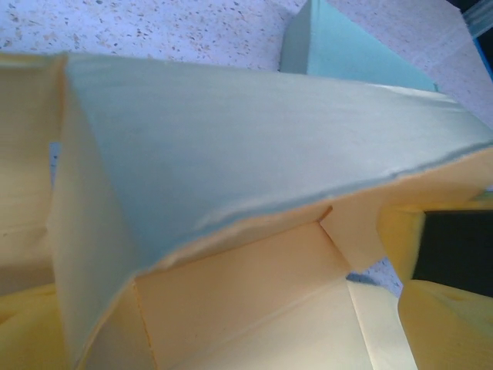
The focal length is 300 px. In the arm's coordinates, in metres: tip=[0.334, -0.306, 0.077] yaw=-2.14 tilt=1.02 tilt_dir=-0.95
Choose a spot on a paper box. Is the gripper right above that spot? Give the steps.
Paper box: at (192, 288)
Spot straight below the gripper: (185, 305)
Error right in the picture ≈ 0.003 m
Error up in the picture ≈ 0.008 m
Picture right, in the arm's axes = (cos(yaw), sin(yaw)) = (cos(-2.14), sin(-2.14)) = (-0.539, -0.842)
Picture up, in the arm's axes = (-sin(yaw), cos(yaw)) = (0.842, -0.539)
Move = error right * picture right + error up * picture up = 0.003 * (-0.539, -0.842) + 0.008 * (0.842, -0.539) = (0.005, -0.007) m
Goal = tip + move = (0.334, -0.306) + (0.005, -0.007) = (0.339, -0.313) m
Length of the move = sqrt(0.005^2 + (-0.007)^2) = 0.009 m
Lined up (within 0.02 m)? 0.009 < 0.02, so yes
